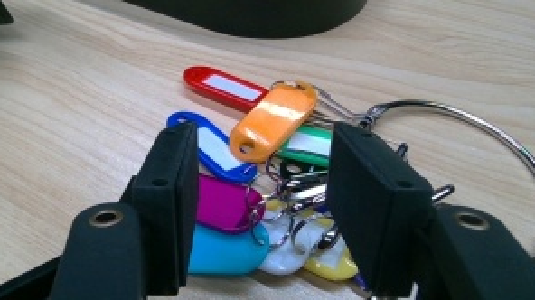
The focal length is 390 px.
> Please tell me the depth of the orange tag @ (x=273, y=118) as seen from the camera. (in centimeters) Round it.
That's 17cm.
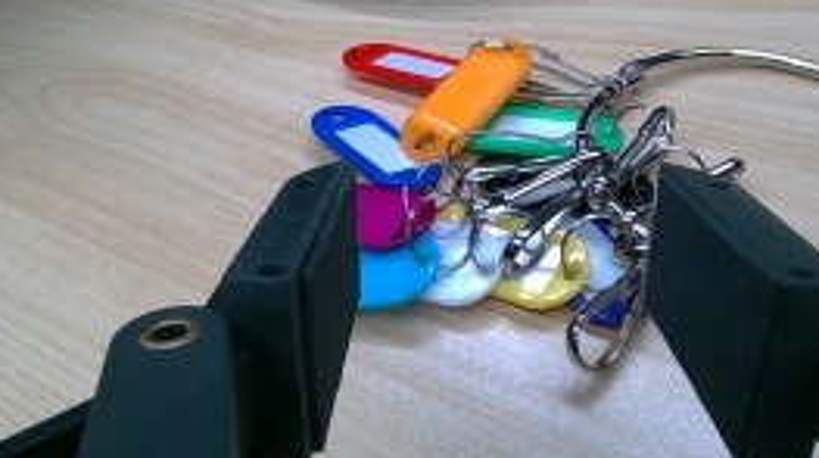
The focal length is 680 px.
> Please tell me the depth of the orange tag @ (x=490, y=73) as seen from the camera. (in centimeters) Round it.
That's 19cm.
